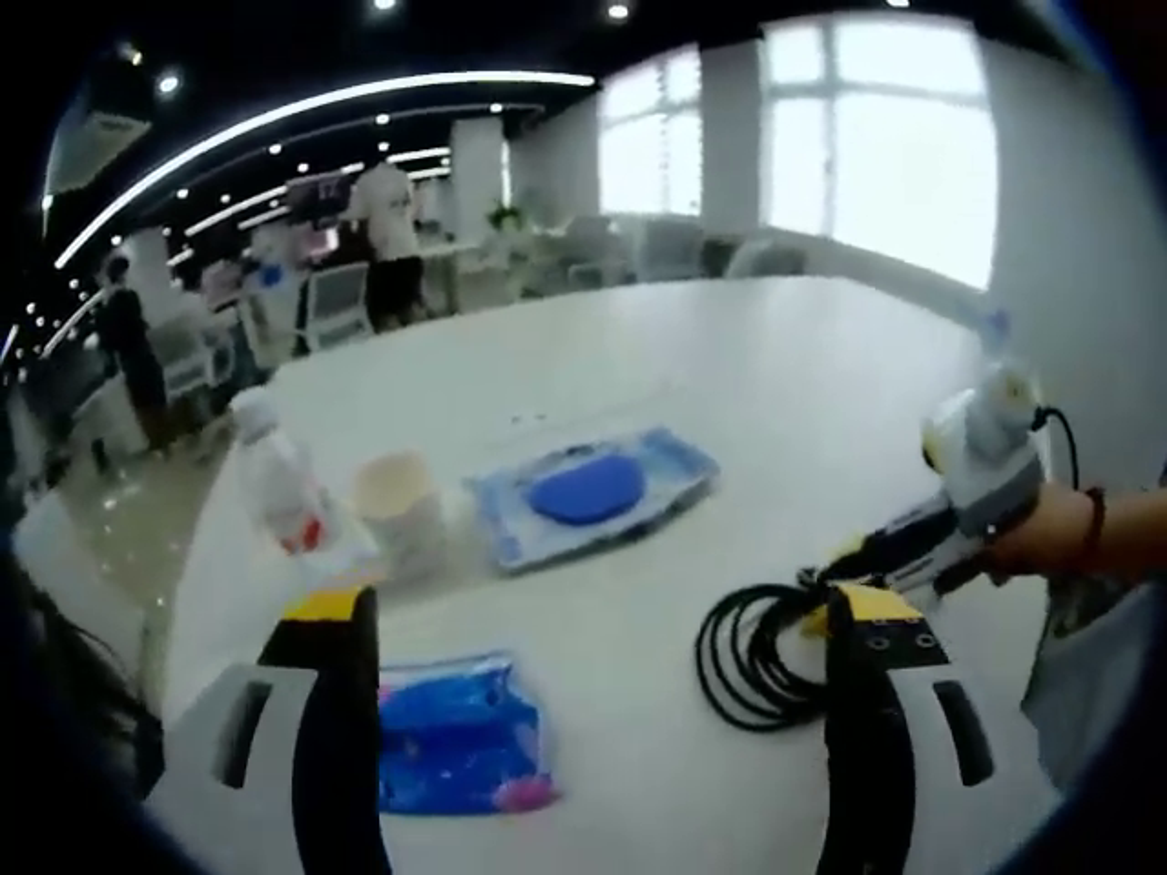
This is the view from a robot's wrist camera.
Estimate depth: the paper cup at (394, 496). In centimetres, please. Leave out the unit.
23.9
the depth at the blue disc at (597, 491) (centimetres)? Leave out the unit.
34.1
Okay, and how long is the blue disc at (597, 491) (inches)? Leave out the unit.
4.0
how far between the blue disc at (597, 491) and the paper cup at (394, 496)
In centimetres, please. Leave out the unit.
17.3
